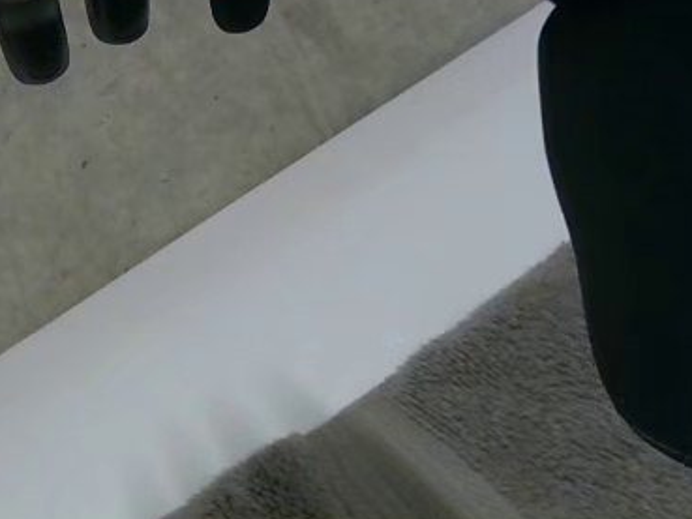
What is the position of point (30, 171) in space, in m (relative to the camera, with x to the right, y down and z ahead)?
(-0.264, -0.075, 0.599)

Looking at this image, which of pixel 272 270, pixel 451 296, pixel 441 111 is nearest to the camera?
pixel 451 296

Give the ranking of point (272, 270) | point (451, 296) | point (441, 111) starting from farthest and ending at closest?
point (441, 111) > point (272, 270) > point (451, 296)

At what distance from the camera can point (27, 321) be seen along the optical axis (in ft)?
2.039

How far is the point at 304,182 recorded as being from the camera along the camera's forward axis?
637mm

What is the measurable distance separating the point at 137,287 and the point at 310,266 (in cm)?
17.2

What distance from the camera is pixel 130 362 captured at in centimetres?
49.2

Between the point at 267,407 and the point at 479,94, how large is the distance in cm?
37.2

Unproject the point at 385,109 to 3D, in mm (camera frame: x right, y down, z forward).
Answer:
(35, -138, 701)

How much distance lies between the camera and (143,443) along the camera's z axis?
1.350 feet

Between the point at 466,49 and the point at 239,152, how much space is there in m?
0.249

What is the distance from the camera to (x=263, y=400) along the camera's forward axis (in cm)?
40.7

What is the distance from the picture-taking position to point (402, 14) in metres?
0.712

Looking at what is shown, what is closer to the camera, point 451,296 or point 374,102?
point 451,296

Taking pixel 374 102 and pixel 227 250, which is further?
pixel 374 102

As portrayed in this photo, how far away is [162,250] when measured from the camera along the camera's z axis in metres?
0.641

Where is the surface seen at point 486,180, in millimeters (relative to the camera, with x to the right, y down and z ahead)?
(96, -54, 529)

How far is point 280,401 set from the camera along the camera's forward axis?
40.0cm

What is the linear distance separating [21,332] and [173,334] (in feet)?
0.672

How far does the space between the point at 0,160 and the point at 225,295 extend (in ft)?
0.775

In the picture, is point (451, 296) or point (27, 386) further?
point (27, 386)

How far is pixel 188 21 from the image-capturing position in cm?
62.9

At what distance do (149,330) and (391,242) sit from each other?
184 mm
